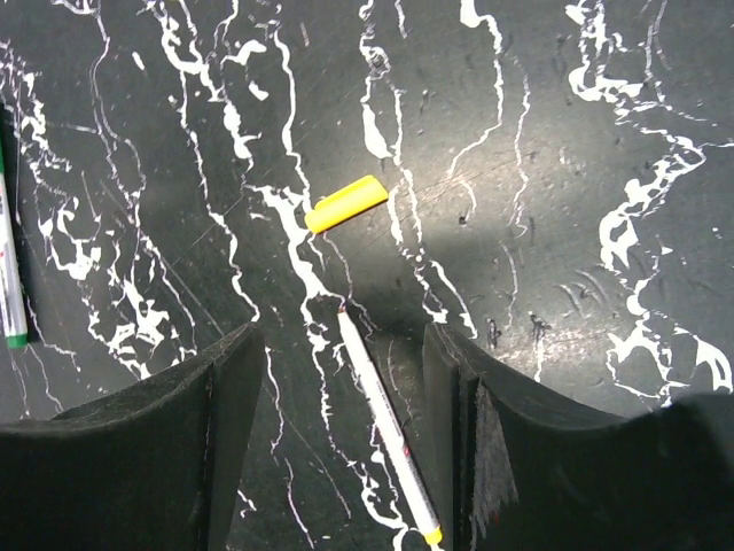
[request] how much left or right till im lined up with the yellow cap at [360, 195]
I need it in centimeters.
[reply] right by 0.6
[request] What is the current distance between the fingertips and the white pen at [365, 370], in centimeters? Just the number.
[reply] 8.5
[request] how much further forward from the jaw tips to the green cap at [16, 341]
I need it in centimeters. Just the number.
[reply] 5.8
